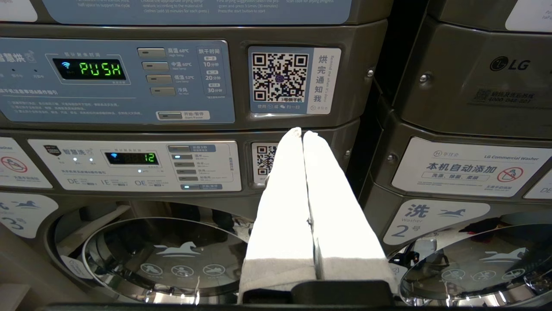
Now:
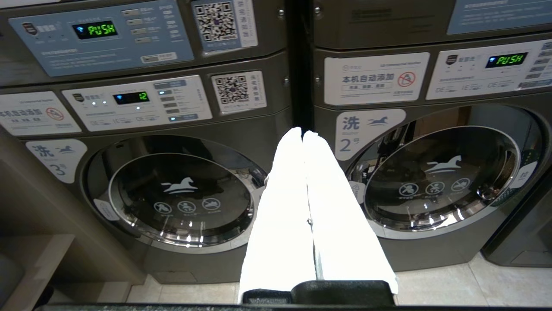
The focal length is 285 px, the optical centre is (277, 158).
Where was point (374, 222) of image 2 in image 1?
[405, 303]
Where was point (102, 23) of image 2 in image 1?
[103, 61]
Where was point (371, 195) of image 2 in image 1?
[409, 277]
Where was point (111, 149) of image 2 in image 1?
[93, 208]
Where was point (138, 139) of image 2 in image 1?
[133, 202]
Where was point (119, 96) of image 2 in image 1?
[114, 154]
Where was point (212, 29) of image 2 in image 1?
[270, 86]
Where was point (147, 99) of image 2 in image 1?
[155, 162]
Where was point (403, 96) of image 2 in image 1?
[496, 191]
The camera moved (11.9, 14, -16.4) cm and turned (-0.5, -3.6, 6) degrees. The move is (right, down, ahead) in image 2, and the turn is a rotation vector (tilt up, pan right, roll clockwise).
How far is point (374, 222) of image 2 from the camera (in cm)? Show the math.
In image 1: (405, 303)
Lens distortion: small
With the camera's turn undone = (405, 303) rotated by (0.5, 3.6, -6) degrees = (442, 289)
Shift in x = 442 - 374 = 68 px
Pixels from centre = 442 - 277 = 165 px
Depth = (focal length * move right - pixels from centre * move ahead) / shift = (285 * 11.9 - 165 * (-16.4)) / 68 = (3391.5 - (-2706)) / 68 = 6097.5 / 68 = 89.7 cm
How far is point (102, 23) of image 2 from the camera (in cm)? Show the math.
In image 1: (103, 61)
Lens distortion: small
With the camera's turn undone = (103, 61) rotated by (0.5, 3.6, -6) degrees = (117, 79)
Shift in y = 79 - 23 = 56 px
Pixels from centre = 79 - 158 = -79 px
Depth = (focal length * move down - pixels from centre * move ahead) / shift = (285 * 14 - (-79) * (-16.4)) / 56 = (3990 - 1295.6) / 56 = 2694.4 / 56 = 48.1 cm
